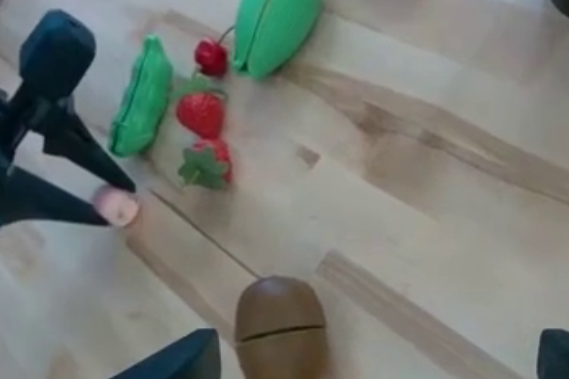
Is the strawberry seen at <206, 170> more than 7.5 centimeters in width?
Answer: No.
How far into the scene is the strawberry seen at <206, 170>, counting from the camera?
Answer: 34.6 centimeters.
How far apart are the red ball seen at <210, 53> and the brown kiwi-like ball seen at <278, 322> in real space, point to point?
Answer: 22.2 centimeters.
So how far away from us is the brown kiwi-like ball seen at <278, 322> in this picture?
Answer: 27.2 centimeters.
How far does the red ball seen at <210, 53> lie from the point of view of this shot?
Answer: 38.2 centimeters.
